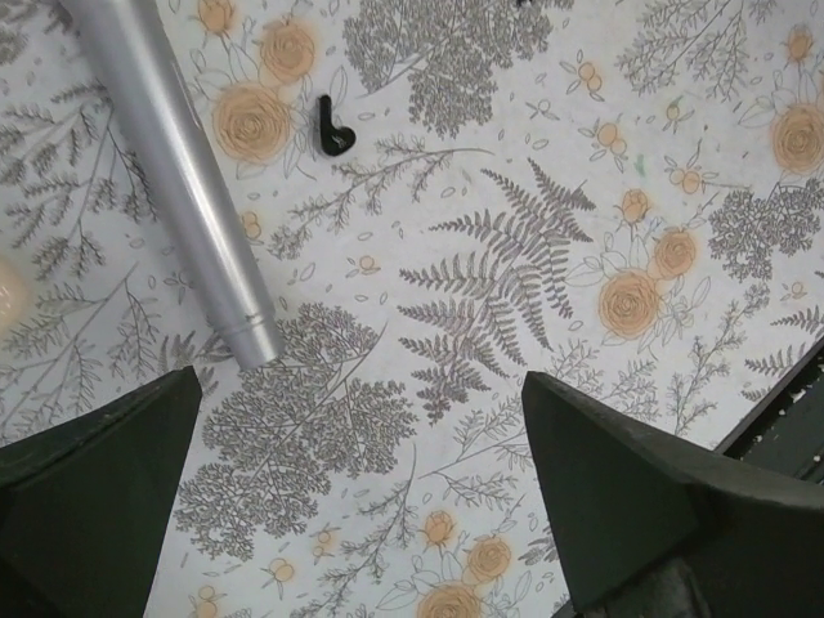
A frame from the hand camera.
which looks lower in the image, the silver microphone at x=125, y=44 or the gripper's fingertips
The gripper's fingertips.
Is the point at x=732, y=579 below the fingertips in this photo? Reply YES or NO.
YES.
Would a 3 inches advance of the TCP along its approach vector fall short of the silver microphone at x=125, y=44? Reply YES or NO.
YES.
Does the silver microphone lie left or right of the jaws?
Left.
